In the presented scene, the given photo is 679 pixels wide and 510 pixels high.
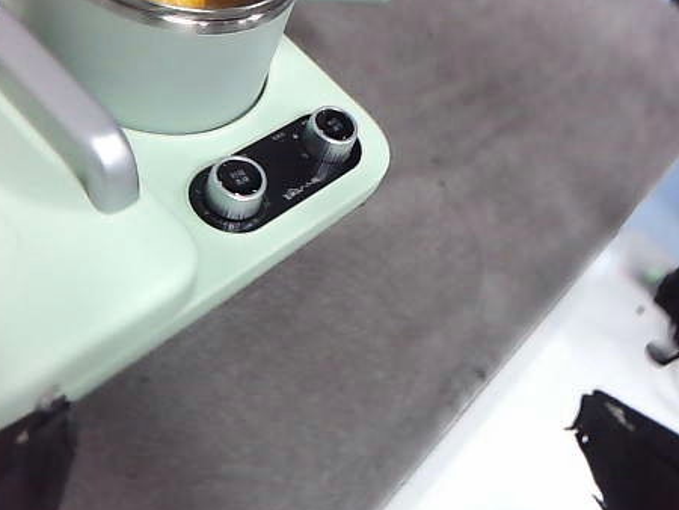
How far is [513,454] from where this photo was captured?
1.465 ft

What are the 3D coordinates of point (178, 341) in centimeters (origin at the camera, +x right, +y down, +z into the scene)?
(-9.5, 5.1, 40.4)

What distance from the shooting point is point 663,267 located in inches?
23.17

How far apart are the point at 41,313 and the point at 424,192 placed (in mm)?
325

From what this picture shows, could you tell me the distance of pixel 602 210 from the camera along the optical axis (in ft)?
1.967

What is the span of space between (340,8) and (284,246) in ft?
1.063

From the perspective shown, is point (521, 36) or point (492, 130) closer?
point (492, 130)

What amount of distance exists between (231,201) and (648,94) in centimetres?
53.4

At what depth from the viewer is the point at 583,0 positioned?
0.787m

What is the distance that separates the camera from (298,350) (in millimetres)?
428

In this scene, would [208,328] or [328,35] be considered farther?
[328,35]

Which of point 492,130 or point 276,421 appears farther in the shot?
point 492,130

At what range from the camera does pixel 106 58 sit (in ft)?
1.177

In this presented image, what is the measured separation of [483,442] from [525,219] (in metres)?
0.200

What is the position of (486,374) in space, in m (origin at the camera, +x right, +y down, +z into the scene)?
(0.099, 0.081, 0.465)

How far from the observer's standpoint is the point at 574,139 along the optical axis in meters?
0.642

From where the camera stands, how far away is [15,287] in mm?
292

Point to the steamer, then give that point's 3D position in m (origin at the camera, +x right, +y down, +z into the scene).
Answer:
[160, 70], at (-0.095, -0.099, 0.365)
